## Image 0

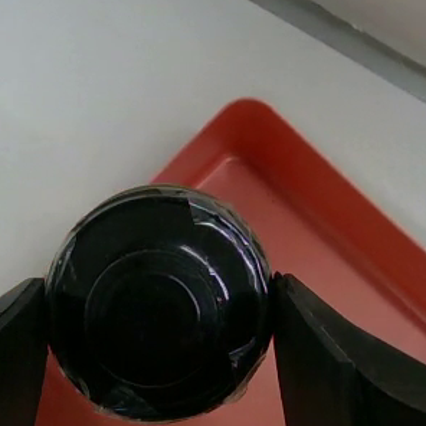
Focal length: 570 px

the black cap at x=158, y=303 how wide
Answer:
Approximately 52 mm.
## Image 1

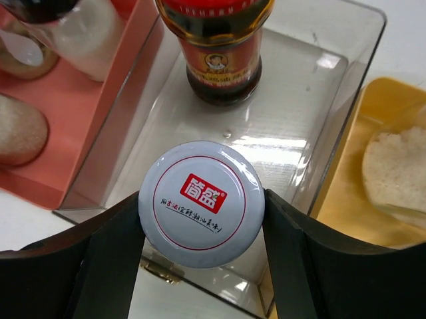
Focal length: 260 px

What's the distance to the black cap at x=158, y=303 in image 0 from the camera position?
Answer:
Approximately 127 mm.
